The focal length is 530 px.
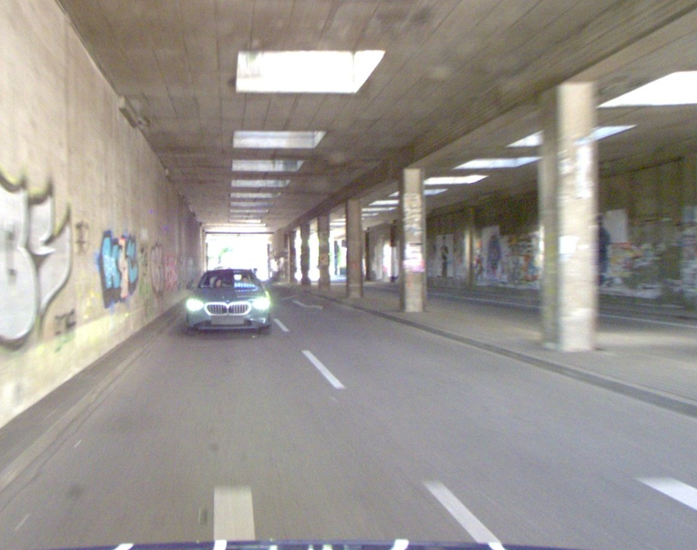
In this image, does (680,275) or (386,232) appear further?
(386,232)

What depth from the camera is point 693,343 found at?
41.6 feet

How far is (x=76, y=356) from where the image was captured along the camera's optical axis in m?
6.72

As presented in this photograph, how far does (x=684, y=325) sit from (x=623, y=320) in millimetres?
1302

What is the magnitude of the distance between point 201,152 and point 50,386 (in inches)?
408

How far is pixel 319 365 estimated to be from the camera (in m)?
9.13

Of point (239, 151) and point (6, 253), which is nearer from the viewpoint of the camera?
point (6, 253)

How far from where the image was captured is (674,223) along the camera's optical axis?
19.0m

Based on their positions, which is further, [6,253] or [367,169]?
[367,169]

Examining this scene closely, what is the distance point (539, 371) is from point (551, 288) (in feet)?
4.74

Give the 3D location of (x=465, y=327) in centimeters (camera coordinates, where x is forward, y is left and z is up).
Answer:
(1346, -247, -123)

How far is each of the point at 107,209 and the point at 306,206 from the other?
2130 centimetres

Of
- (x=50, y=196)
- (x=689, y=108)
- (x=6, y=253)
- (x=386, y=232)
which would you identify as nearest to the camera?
(x=6, y=253)

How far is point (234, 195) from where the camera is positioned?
25922 mm

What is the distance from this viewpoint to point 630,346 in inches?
463

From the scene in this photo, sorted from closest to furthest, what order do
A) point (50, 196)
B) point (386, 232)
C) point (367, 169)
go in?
point (50, 196), point (367, 169), point (386, 232)

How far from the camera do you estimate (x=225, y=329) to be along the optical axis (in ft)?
35.9

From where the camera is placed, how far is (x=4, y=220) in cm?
449

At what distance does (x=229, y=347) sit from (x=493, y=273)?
823 inches

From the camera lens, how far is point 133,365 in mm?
8575

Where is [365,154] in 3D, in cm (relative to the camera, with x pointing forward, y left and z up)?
(1586, -27, 346)

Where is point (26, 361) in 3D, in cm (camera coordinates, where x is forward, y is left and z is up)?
(495, 336, -92)

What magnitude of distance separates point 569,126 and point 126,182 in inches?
313
